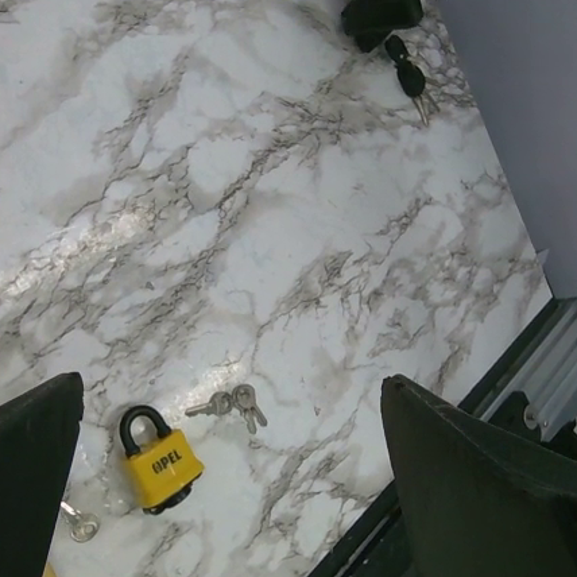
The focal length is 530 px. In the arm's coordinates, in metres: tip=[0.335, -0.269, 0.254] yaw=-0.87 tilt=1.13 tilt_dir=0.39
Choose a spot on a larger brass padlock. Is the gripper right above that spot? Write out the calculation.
Larger brass padlock: pixel (163, 468)
Spot straight below the gripper: (49, 399)
Gap right in the picture ≈ 0.071 m
Gap up in the picture ≈ -0.045 m
Picture right, in the arm's axes = (cos(yaw), sin(yaw)) = (cos(-0.87), sin(-0.87)) = (0.645, -0.764)
Picture up, in the arm's axes = (-sin(yaw), cos(yaw)) = (0.764, 0.645)
Move = gap right * picture right + gap up * picture up = 0.071 * (0.645, -0.764) + (-0.045) * (0.764, 0.645) = (0.011, -0.083) m
Goal = tip + move = (0.335, -0.269) + (0.011, -0.083) = (0.346, -0.352) m
Length of the move = sqrt(0.011^2 + (-0.083)^2) = 0.084 m
Lined up (within 0.02 m)? 0.084 >= 0.02, so no
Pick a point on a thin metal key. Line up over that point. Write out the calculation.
Thin metal key: pixel (244, 394)
Spot straight below the gripper: (49, 399)
Gap right in the picture ≈ 0.149 m
Gap up in the picture ≈ 0.006 m
Picture right, in the arm's axes = (cos(yaw), sin(yaw)) = (cos(-0.87), sin(-0.87)) = (0.645, -0.764)
Picture up, in the arm's axes = (-sin(yaw), cos(yaw)) = (0.764, 0.645)
Move = gap right * picture right + gap up * picture up = 0.149 * (0.645, -0.764) + 0.006 * (0.764, 0.645) = (0.101, -0.110) m
Goal = tip + move = (0.335, -0.269) + (0.101, -0.110) = (0.436, -0.379) m
Length of the move = sqrt(0.101^2 + (-0.110)^2) = 0.149 m
Lined up already (within 0.02 m)? 0.149 >= 0.02, so no
